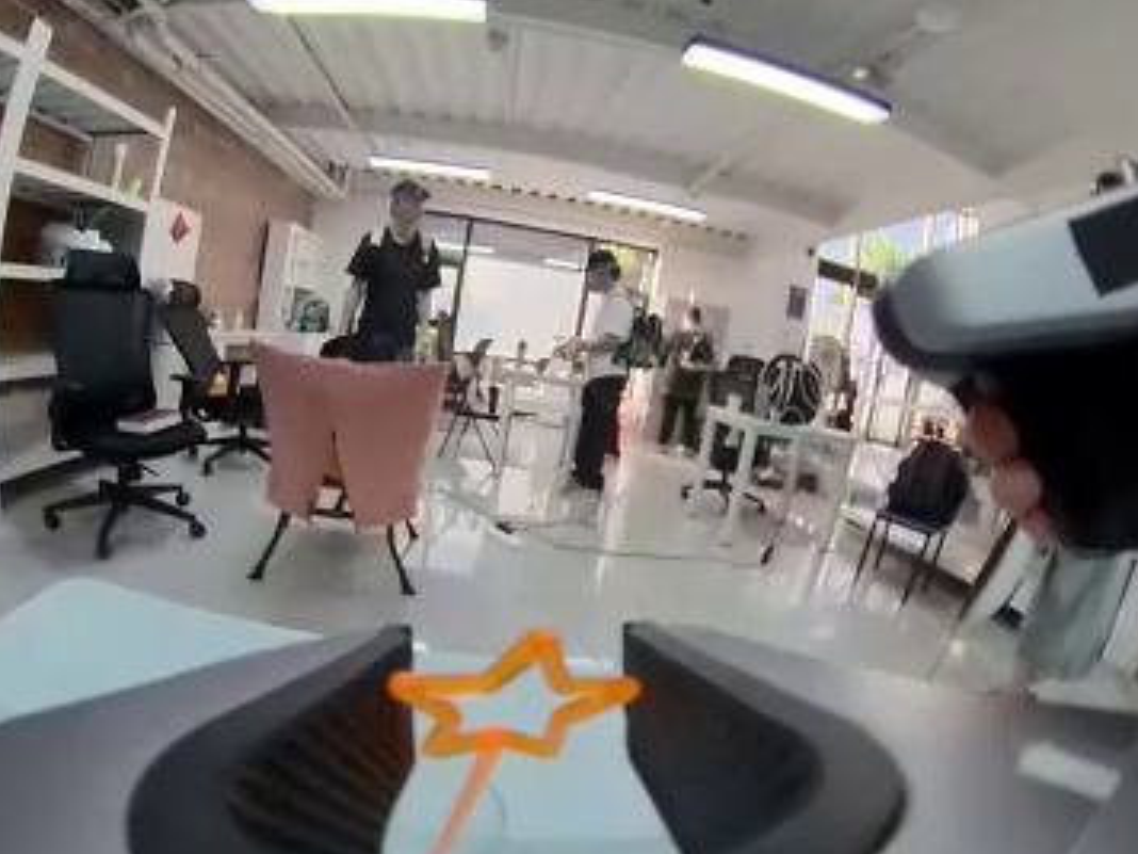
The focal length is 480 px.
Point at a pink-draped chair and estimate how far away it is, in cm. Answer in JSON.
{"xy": [353, 436], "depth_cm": 146.0}
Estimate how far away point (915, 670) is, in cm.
147.0
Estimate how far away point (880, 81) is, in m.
2.024
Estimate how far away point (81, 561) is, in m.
1.295
